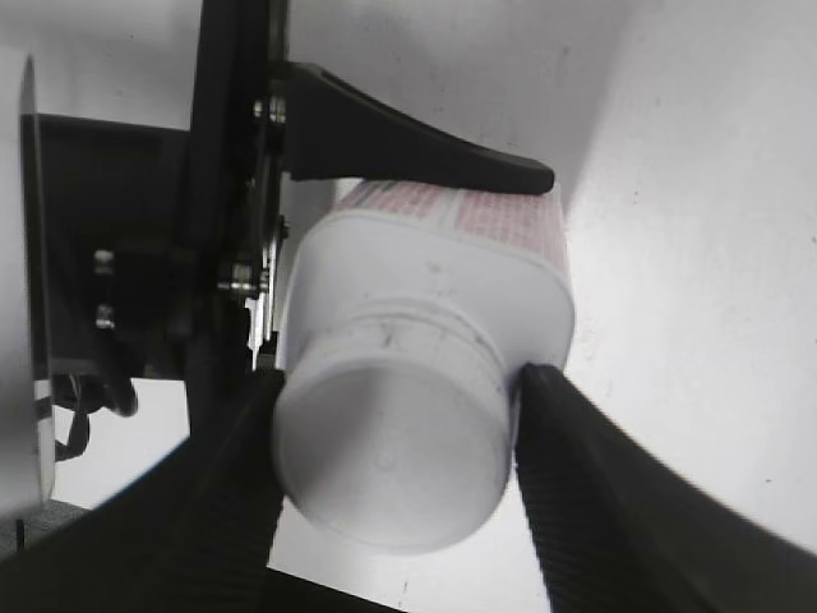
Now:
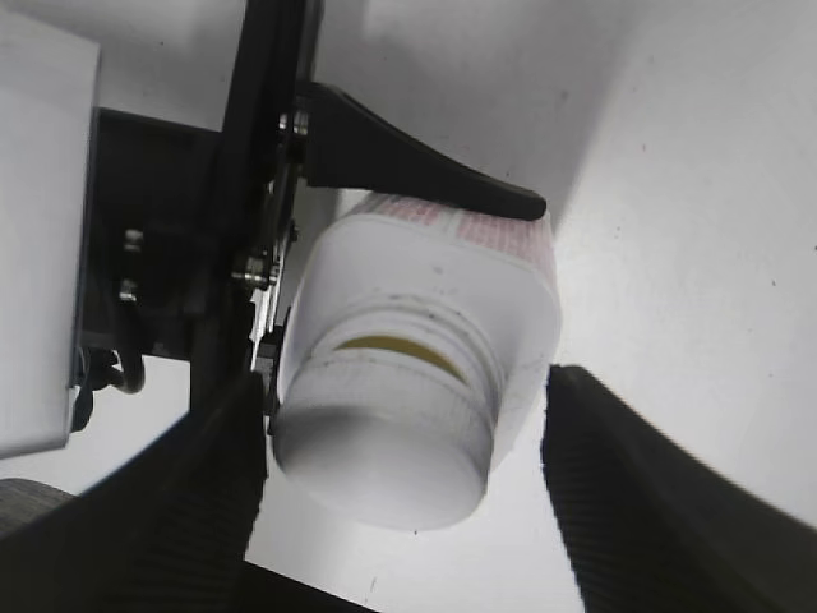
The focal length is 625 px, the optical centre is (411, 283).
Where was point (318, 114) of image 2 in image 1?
[295, 98]
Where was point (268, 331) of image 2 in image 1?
[266, 339]
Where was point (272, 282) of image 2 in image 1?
[263, 290]
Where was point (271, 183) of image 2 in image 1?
[252, 179]
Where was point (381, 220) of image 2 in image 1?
[369, 216]
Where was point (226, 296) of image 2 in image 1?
[215, 309]
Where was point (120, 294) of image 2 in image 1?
[96, 321]
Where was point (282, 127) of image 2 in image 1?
[257, 115]
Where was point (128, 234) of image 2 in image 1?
[97, 256]
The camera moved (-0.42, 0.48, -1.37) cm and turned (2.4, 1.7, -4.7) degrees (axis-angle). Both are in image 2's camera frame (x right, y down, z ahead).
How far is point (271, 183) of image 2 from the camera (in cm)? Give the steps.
Same point in image 1: (252, 179)
Lens distortion: small
With the camera's turn undone = (252, 179) rotated by (-2.4, -1.7, 4.7) degrees = (241, 192)
Parallax in x = 241 - 271 = -30 px
Pixels from centre = 241 - 411 = -170 px
Depth = (focal length * move right - pixels from centre * move ahead) / parallax = (625 * (-0.42) - (-170) * (-1.37)) / (-30) = (-262.5 - 232.9) / (-30) = -495.4 / (-30) = 16.5 cm
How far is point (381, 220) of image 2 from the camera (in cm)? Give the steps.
Same point in image 1: (369, 216)
Lens distortion: small
With the camera's turn undone = (369, 216) rotated by (-2.4, -1.7, 4.7) degrees = (355, 238)
Parallax in x = 355 - 381 = -26 px
Pixels from centre = 355 - 411 = -56 px
Depth = (focal length * move right - pixels from centre * move ahead) / parallax = (625 * (-0.42) - (-56) * (-1.37)) / (-26) = (-262.5 - 76.72) / (-26) = -339.22 / (-26) = 13.0 cm
